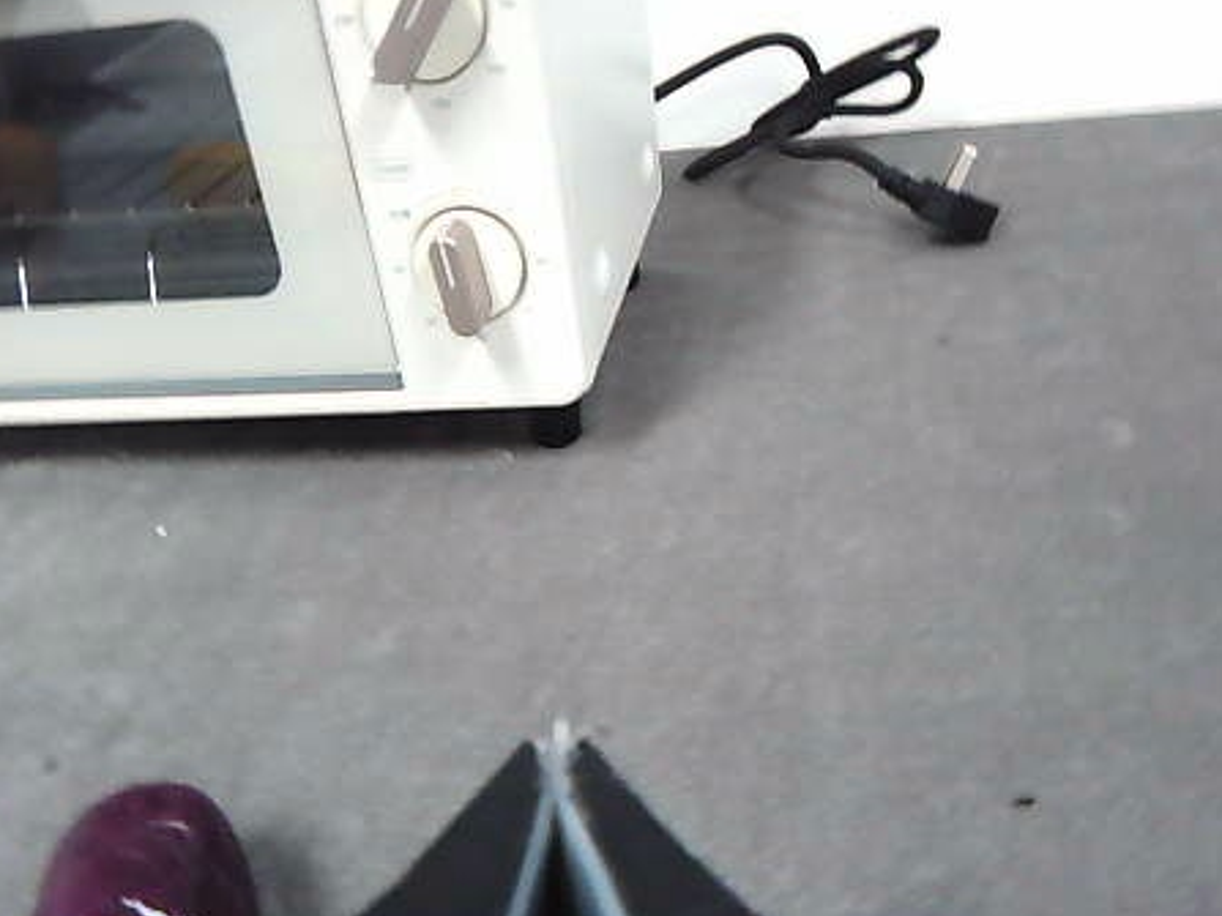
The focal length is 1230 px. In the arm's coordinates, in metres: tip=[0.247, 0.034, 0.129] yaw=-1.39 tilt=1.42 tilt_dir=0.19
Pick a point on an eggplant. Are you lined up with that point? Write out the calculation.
Eggplant: at (148, 895)
Going straight down, the gripper lands: below the image
Error right in the image ≈ -0.088 m
Error up in the image ≈ 0.072 m
Image right, in the arm's axes = (cos(yaw), sin(yaw)) = (cos(-1.39), sin(-1.39)) = (0.180, -0.984)
Image up, in the arm's axes = (-sin(yaw), cos(yaw)) = (0.984, 0.180)
Move = error right × image right + error up × image up = -0.088 × (0.180, -0.984) + 0.072 × (0.984, 0.180) = (0.055, 0.100) m
Goal = tip + move = (0.247, 0.034) + (0.055, 0.100) = (0.302, 0.134) m
Length of the move = √(0.055² + 0.100²) = 0.114 m
Lined up (within 0.02 m)? 0.114 ≥ 0.02, so no
